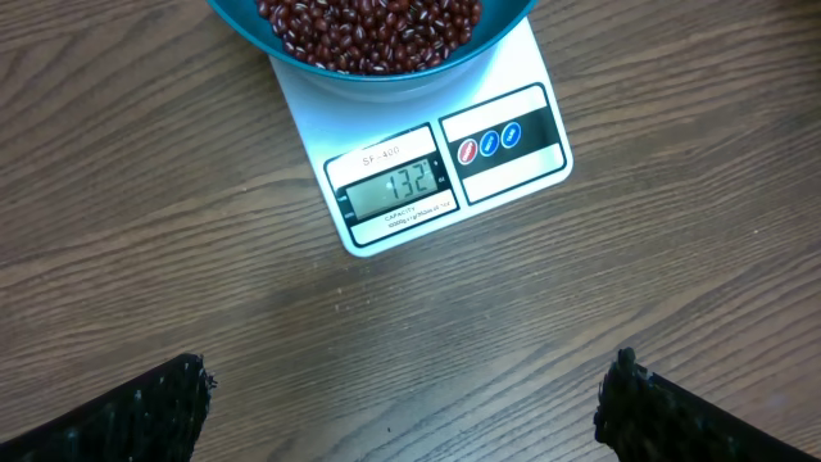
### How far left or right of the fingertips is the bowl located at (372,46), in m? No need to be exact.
It comes to 0.02 meters to the left.

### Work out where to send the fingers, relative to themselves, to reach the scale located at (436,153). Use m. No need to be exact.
Travel 0.02 meters to the right, 0.00 meters up and 0.17 meters forward.

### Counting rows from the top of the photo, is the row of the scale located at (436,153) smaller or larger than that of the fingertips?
The row number is smaller for the scale located at (436,153).

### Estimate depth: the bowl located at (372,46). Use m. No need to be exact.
Close to 0.21 meters.

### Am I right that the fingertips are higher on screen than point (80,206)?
No.

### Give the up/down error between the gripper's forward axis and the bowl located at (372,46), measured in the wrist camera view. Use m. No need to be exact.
Go 0.06 meters up.

